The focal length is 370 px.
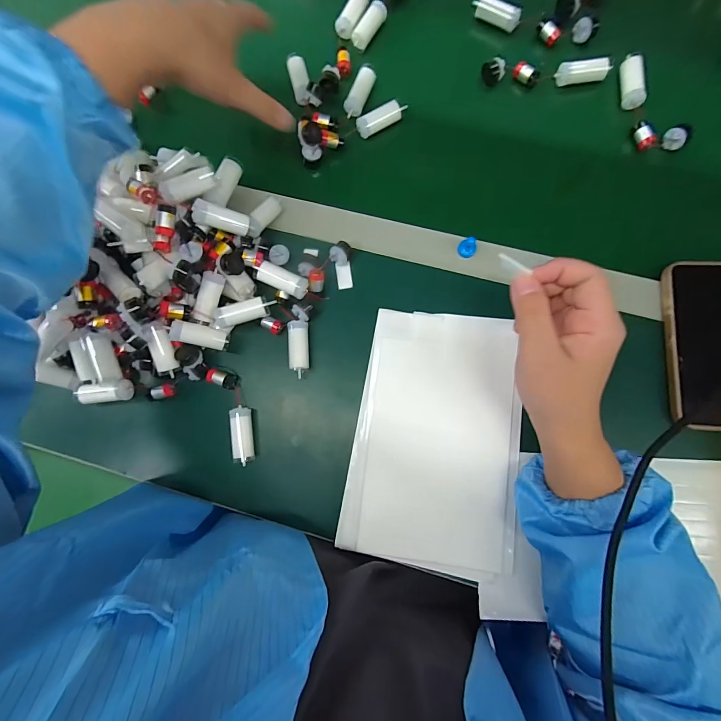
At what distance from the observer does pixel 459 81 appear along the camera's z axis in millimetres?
443

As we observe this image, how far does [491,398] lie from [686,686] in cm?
23.1

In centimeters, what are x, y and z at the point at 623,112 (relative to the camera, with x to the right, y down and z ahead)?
(29.8, -28.1, 41.5)

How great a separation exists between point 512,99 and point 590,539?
1.561 feet

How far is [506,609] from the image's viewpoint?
1.095ft

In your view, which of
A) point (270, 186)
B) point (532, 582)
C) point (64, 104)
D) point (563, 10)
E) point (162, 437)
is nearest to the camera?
point (64, 104)

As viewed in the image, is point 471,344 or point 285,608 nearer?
point 285,608

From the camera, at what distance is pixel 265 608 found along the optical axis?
22.3 centimetres

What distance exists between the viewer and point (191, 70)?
0.915 ft

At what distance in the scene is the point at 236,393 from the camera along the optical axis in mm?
374

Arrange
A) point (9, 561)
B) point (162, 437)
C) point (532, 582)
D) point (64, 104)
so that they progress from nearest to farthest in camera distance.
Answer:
1. point (9, 561)
2. point (64, 104)
3. point (532, 582)
4. point (162, 437)

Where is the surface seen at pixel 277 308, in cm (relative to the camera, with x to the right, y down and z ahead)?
(-8.6, -5.4, 37.8)

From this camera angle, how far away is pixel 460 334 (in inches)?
14.53

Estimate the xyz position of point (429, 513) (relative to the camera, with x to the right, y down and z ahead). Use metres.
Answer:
(0.067, 0.150, 0.360)

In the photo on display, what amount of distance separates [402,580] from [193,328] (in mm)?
307

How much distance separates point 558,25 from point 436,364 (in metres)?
0.43

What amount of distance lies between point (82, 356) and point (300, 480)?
0.808 feet

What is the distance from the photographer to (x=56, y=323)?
34.0 centimetres

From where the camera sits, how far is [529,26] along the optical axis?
43.2cm

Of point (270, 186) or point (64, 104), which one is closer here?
point (64, 104)

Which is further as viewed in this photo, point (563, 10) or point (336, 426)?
point (563, 10)

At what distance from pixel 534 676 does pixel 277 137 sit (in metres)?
0.70

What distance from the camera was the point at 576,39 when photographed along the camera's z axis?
16.66 inches
